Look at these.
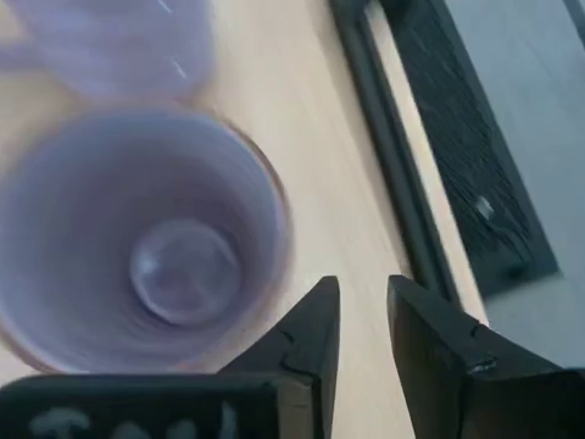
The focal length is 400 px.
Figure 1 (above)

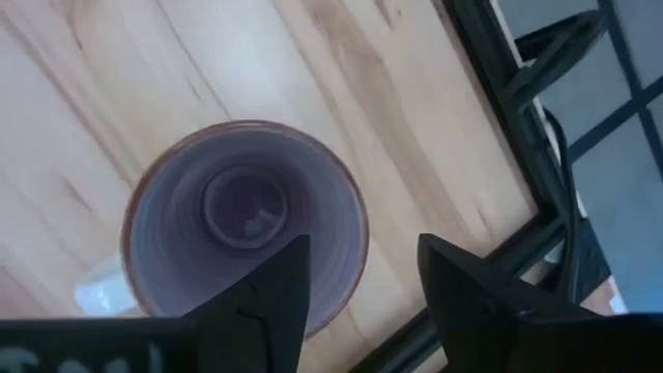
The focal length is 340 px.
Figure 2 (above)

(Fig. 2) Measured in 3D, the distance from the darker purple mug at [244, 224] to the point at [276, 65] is 11 centimetres.
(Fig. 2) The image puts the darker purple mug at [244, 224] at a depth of 21 centimetres.
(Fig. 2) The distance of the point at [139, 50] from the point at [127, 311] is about 15 centimetres.
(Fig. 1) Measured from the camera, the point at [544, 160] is 136 centimetres away.
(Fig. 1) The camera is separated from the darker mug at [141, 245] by 21 centimetres.
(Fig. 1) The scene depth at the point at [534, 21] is 154 centimetres.
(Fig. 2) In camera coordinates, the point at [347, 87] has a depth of 23 centimetres.
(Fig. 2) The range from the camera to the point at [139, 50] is 19 centimetres.
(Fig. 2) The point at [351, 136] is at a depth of 23 centimetres.
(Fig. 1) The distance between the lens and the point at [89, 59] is 19 centimetres.
